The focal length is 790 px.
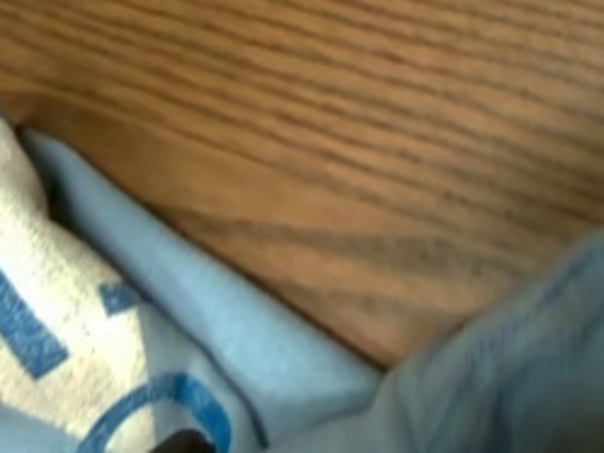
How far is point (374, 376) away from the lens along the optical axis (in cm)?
15.2

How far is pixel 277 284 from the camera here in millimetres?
164

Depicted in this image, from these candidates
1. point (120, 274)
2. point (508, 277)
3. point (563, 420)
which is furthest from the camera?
point (120, 274)

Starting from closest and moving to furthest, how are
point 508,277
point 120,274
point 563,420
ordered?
point 563,420
point 508,277
point 120,274

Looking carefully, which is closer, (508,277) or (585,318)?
(585,318)

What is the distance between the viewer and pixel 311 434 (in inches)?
5.60

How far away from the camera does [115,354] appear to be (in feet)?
0.493

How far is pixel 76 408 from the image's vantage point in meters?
0.147

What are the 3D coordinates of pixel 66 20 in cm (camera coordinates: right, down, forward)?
(-5.3, -4.7, 18.6)

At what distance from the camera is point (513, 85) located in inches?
5.80

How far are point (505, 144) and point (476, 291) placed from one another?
2.9cm

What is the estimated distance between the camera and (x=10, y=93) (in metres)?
0.191

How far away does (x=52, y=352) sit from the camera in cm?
15.0

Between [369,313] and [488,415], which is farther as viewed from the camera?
[369,313]

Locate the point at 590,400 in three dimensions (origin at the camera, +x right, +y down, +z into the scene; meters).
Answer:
(0.044, 0.027, 0.116)

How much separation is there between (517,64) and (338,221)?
1.86 inches

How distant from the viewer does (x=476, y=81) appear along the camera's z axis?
0.491 feet

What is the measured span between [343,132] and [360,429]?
60mm

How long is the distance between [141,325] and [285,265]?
3.0 cm

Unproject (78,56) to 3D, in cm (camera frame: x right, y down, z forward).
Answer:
(-4.9, -3.8, 18.4)

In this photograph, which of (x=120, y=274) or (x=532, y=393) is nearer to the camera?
(x=532, y=393)
